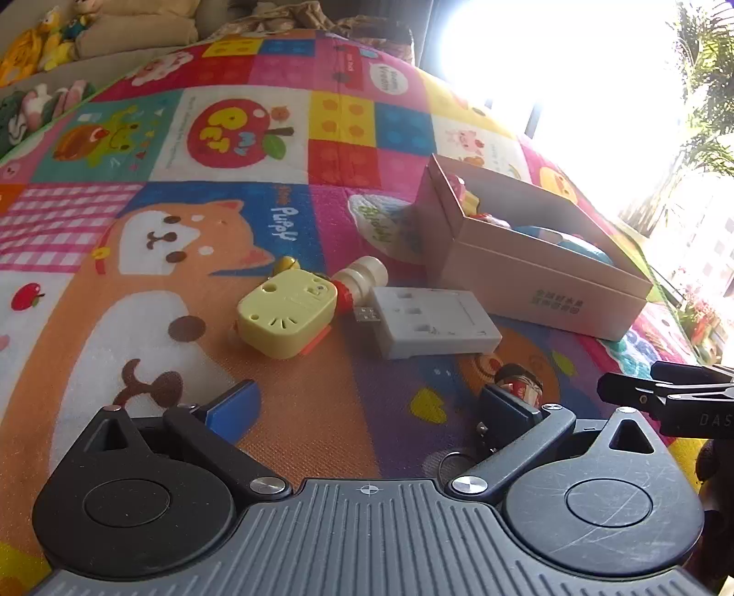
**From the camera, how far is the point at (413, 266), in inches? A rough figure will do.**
11 inches from the camera.

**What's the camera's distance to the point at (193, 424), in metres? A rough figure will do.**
It's 0.08 metres away.

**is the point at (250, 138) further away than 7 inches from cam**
Yes.

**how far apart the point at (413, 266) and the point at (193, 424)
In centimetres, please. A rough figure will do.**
I'd say 23 centimetres.

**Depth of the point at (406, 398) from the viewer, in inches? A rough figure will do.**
I'd estimate 7 inches.

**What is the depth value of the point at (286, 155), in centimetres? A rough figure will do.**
Approximately 41 centimetres.

